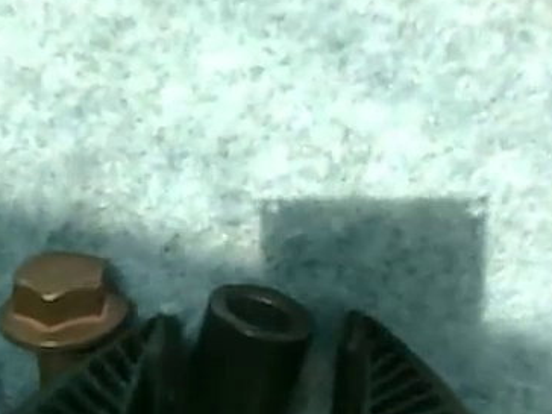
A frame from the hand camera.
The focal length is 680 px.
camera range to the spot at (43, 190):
4.5 inches
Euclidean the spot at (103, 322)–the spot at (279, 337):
1.1 inches
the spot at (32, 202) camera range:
4.5 inches
